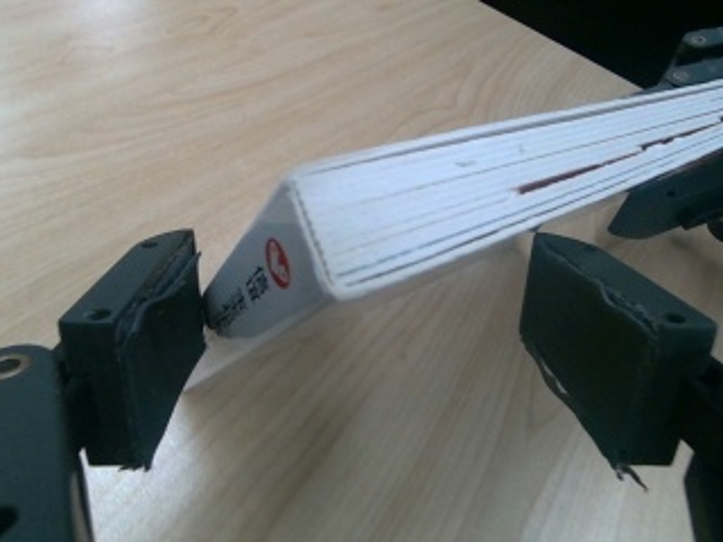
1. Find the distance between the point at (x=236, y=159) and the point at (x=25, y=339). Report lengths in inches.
4.9 in
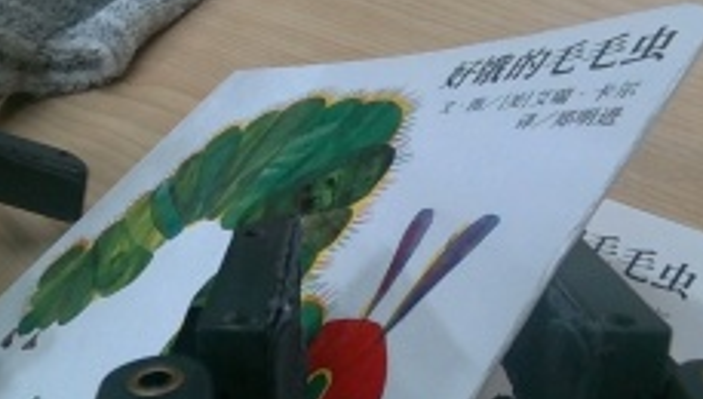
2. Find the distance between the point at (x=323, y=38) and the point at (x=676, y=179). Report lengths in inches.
6.0 in
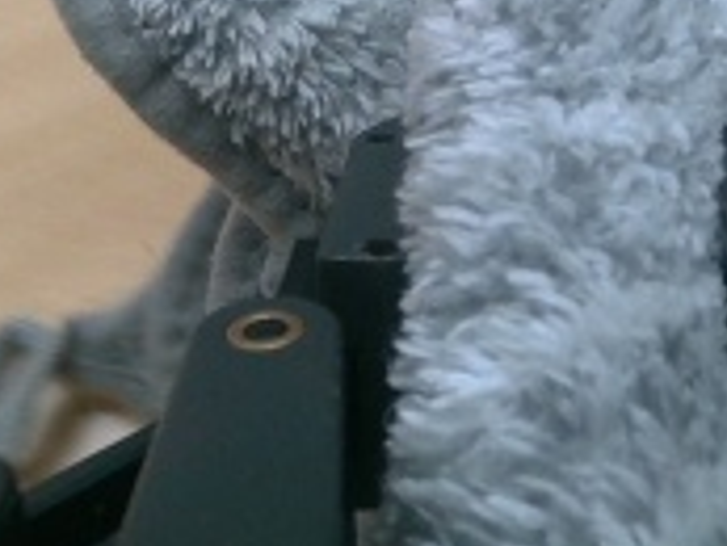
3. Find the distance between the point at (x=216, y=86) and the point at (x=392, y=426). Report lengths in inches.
1.9 in
